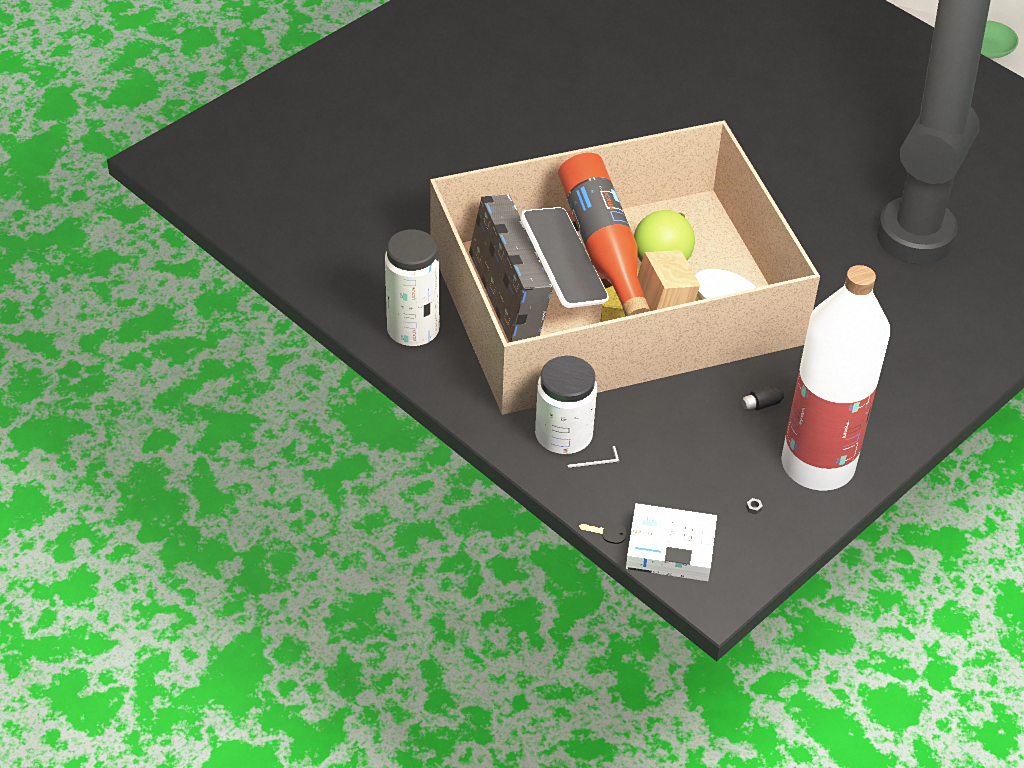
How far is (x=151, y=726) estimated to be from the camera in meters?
3.003

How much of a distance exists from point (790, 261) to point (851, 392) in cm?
30.8

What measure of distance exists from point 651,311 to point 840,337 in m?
0.275

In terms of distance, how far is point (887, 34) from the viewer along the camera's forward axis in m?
2.807

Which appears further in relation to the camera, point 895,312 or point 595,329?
point 895,312

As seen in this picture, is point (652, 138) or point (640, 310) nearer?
point (640, 310)

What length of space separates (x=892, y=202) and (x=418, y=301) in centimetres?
66.5

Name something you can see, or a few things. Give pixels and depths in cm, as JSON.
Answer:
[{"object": "bottle", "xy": [603, 227], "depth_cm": 232.3}, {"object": "jar", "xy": [412, 287], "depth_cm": 227.9}]

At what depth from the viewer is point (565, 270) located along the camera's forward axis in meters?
2.316

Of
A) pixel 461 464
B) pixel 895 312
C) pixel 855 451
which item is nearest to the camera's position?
pixel 855 451

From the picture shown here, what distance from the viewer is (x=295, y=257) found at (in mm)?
2462

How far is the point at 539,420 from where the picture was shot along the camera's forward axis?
223.1 cm

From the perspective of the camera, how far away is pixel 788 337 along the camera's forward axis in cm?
236.2

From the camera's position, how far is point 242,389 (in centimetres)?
348.0

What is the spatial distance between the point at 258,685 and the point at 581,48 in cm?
113.4

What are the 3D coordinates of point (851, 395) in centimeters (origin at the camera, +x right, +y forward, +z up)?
(37.5, 210.3, -1.3)

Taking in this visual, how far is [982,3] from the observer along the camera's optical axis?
220.8 cm

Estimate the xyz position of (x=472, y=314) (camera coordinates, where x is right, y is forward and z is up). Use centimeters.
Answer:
(-4.8, 232.8, 8.5)
